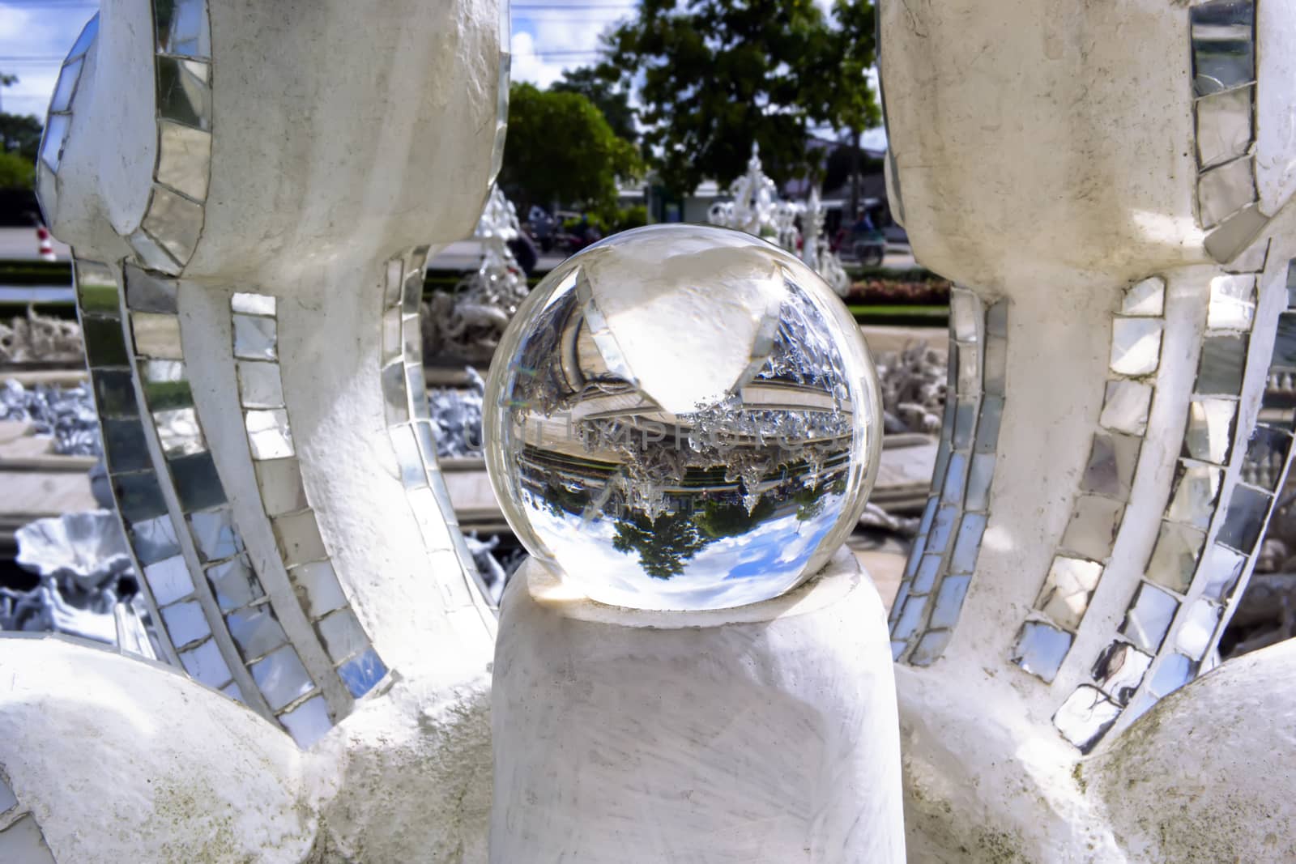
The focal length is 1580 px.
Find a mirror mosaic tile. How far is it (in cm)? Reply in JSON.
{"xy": [1225, 125], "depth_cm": 58.7}
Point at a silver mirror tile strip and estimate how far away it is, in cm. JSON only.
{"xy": [1203, 514], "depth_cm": 67.3}
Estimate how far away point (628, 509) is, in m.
0.491
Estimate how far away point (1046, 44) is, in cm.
60.0
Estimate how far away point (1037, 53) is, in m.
0.603
